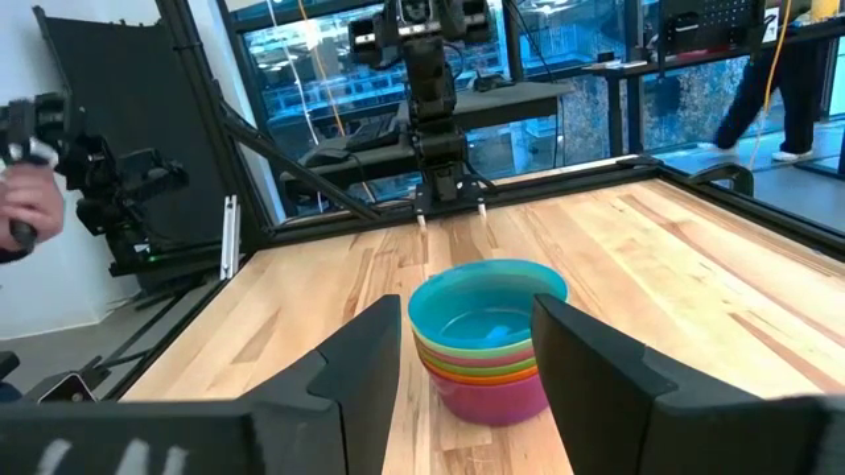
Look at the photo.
To center the gripper on the orange bowl near (508, 378), go left or right? right
To center the gripper on the purple bowl near (503, 404), go left or right? right
Up or down in my own frame, to aim at the purple bowl near (503, 404)? down
Tool tip moves 77 mm along its heading. Still short of the orange bowl near (508, 378) afterwards? Yes or no? yes
How far ahead of the fingertips is the purple bowl near (503, 404), measured along the gripper's pointing direction? 136 mm
how far forward along the gripper's axis is the blue top bowl near (470, 305) relative to the finger tips 220 mm
